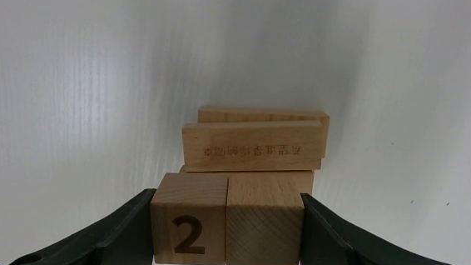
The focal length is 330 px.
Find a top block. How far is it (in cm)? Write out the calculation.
Position in the image: (234, 146)
Edge pixels: (184, 147), (322, 145)
Apparent span = √((322 - 184)² + (147 - 145)²) = 138 px
Actual span ≈ 7.5 cm
Depth = focal length × actual span / apparent span = 330 × 7.5 / 138 = 17.9 cm
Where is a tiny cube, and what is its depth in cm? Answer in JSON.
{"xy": [187, 206], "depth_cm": 12.8}
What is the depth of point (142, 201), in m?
0.13
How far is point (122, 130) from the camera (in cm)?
20.5
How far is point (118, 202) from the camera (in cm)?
22.1
